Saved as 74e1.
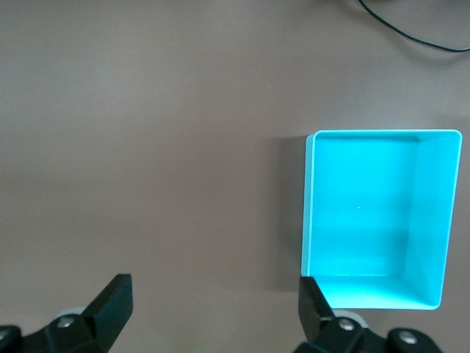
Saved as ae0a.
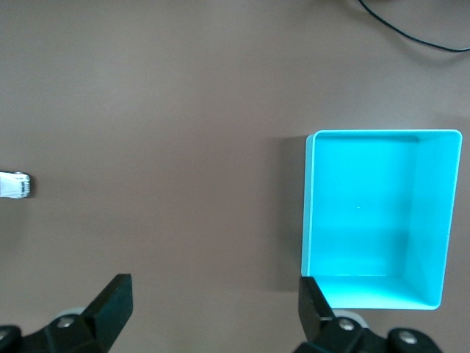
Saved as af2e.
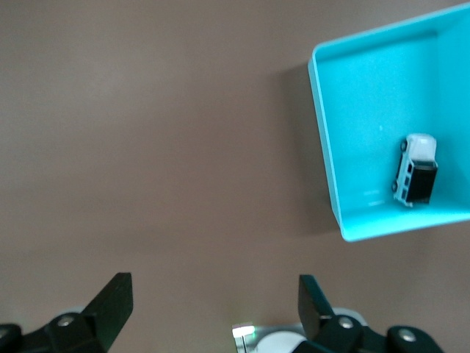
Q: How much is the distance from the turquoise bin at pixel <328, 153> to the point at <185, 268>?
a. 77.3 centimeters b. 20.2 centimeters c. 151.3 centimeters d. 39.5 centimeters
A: d
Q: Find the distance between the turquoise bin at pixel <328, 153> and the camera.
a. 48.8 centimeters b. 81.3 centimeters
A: a
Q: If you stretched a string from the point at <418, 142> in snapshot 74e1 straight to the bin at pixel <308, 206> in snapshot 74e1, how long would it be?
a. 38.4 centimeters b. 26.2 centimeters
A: b
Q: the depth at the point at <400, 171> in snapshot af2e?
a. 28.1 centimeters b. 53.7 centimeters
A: b
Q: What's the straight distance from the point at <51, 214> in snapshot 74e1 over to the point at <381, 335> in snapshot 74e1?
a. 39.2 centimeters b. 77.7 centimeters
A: b
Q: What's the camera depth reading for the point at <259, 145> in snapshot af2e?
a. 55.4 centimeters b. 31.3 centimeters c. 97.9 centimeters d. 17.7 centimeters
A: a
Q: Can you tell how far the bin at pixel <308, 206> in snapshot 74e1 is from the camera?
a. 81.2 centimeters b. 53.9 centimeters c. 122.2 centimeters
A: b
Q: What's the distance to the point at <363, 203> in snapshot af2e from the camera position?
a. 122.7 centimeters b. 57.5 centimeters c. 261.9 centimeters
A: b
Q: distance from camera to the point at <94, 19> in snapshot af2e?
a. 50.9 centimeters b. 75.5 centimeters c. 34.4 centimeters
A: a
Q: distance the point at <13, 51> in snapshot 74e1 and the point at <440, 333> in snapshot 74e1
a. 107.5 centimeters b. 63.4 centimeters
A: a
